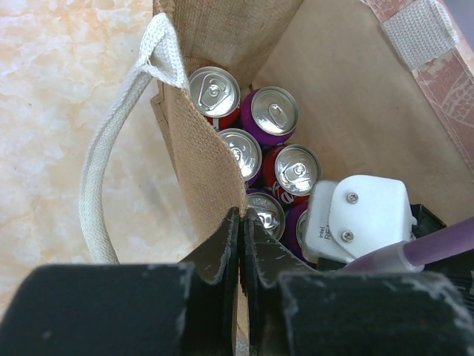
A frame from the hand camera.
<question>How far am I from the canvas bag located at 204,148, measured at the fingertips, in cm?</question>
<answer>4.0 centimetres</answer>
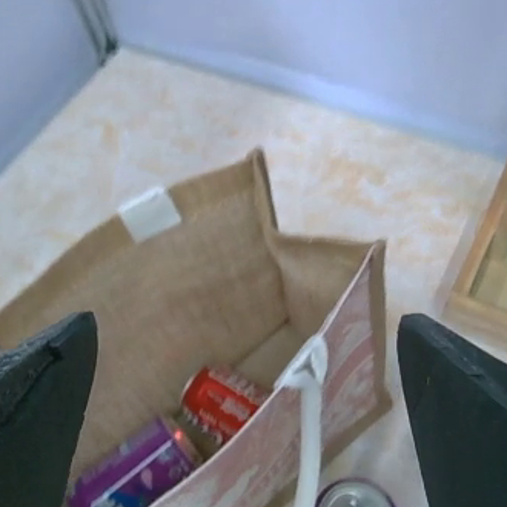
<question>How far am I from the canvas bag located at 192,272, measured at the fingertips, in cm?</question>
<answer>35.1 centimetres</answer>
